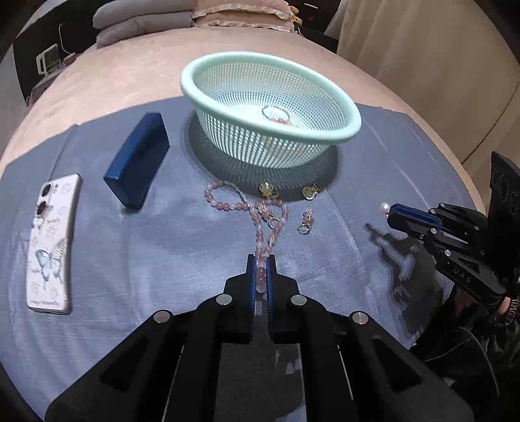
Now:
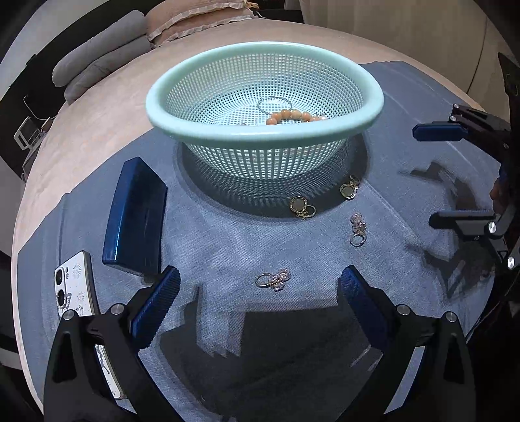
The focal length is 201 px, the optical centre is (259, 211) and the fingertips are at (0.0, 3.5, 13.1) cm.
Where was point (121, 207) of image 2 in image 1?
[134, 143]
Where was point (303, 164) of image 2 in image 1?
[279, 159]
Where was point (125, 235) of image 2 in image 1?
[130, 165]
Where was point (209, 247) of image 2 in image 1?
[187, 199]
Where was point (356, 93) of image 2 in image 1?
[341, 122]
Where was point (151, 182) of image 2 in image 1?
[160, 137]
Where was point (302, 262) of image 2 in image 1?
[254, 231]
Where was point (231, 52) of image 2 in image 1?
[258, 60]
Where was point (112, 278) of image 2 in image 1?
[96, 202]
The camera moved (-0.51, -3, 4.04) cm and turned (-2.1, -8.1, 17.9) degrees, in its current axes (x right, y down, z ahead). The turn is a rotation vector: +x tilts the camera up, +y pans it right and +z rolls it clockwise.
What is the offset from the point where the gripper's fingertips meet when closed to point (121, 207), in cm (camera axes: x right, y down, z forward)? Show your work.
Same point in image 1: (134, 143)
Lens distortion: too large to triangulate
Depth by eye ~ 12.1 cm
Right of the camera ~ -10.1 cm
Down from the camera ~ -0.3 cm
From the fingertips = (right, down, depth) - fingertips = (-10.1, -0.3, 12.1) - (0.0, 3.5, 13.1) = (-10.1, -3.8, -1.0) cm
If I closed now, would that point be between the fingertips? no
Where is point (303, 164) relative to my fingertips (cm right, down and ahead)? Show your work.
Same point in image 1: (279, 159)
Lens distortion: small
Corrected for the turn = (279, 159) rotated by (2.1, 8.1, -17.9) degrees = (289, 142)
Parallax in y = 142 - 164 = -22 px
Pixels from centre = 142 - 211 = -69 px
Depth = (focal length * move down - pixels from centre * move ahead) / parallax = (201 * (-3) - (-69) * 4.04) / (-22) = (-603 - (-278.76)) / (-22) = -324.24 / (-22) = 14.7 cm
Right of the camera ~ 3.3 cm
Down from the camera ~ -3.6 cm
From the fingertips = (right, down, depth) - fingertips = (3.3, -3.6, 14.7) - (0.0, 3.5, 13.1) = (3.3, -7.1, 1.6) cm
If I closed now, would that point be between the fingertips? no
